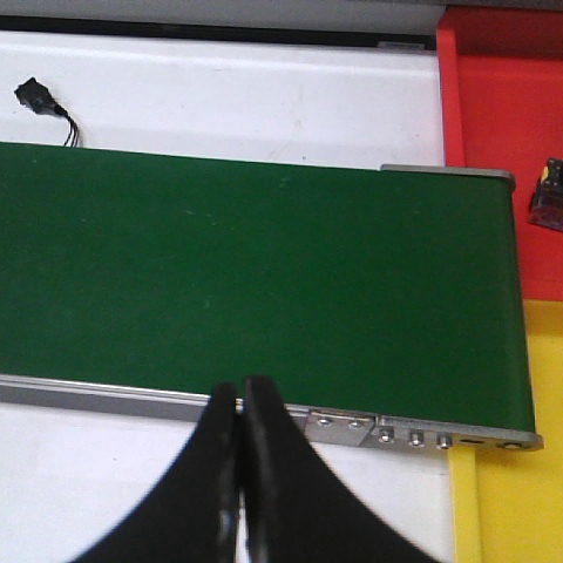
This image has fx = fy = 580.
The yellow tray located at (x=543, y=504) lies roughly 286 mm from the fingertips.
